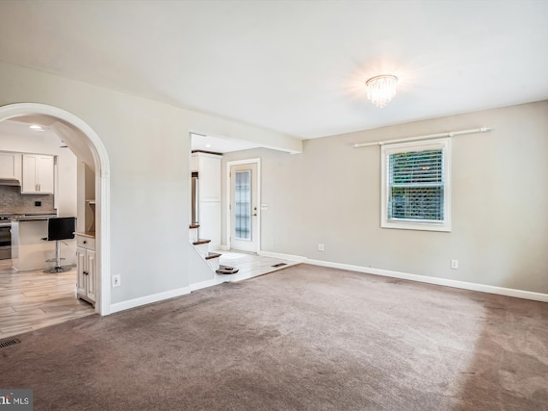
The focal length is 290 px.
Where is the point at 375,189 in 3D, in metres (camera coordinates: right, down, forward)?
(1.79, -0.29, 5.20)

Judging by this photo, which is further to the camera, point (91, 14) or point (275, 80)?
point (275, 80)

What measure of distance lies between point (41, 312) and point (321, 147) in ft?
16.5

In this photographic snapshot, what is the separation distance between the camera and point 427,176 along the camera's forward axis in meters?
4.64

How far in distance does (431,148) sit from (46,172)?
7933 millimetres

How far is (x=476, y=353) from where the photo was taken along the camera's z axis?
97.9 inches

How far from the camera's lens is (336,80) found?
10.4ft

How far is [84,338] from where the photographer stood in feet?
9.02

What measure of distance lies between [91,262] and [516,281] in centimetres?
548

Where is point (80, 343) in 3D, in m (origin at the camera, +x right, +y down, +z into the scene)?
(-1.74, 1.24, 2.65)

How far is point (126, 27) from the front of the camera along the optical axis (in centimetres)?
219

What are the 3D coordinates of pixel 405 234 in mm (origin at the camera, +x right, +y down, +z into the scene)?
(2184, 477, 4871)

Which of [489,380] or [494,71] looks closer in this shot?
[489,380]

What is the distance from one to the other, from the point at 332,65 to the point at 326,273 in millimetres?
3543

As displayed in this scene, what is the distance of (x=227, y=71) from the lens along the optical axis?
2944 millimetres

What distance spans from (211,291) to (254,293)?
2.09ft

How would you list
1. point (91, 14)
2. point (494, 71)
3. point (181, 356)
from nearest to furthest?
point (91, 14), point (181, 356), point (494, 71)

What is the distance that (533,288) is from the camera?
386 centimetres

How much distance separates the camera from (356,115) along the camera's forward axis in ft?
14.5

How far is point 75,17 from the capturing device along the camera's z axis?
2.07 meters

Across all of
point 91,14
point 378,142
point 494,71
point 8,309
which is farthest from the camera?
point 378,142

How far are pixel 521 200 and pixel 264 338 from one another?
3818 mm
